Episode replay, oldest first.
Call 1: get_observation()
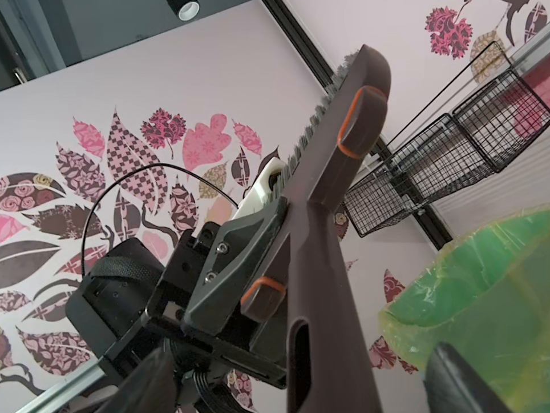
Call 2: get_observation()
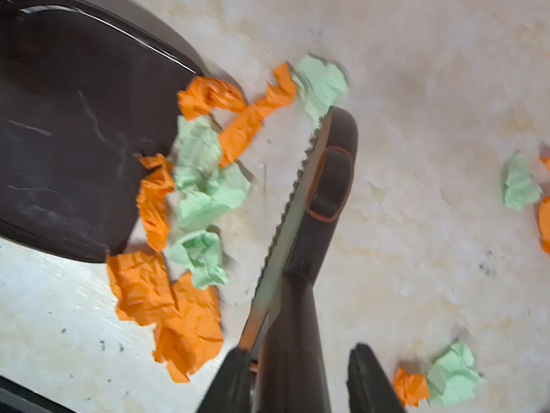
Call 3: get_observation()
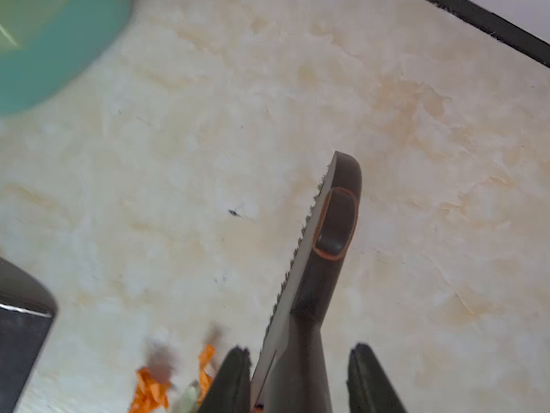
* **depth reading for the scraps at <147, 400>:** 36 cm.
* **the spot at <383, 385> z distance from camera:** 8 cm.
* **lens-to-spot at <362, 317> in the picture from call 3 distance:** 38 cm.
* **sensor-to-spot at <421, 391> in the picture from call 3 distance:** 38 cm.
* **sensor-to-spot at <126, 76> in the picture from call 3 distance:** 37 cm.
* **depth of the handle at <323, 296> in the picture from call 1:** 11 cm.
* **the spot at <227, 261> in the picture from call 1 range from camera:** 24 cm.
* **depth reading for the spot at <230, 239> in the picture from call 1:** 25 cm.
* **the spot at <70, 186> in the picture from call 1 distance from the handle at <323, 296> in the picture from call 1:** 72 cm.
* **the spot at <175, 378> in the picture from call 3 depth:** 37 cm.
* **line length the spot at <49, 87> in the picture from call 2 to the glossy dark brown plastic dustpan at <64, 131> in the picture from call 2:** 3 cm.
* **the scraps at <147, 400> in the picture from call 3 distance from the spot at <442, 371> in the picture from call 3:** 27 cm.
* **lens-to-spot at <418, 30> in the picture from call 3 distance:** 39 cm.
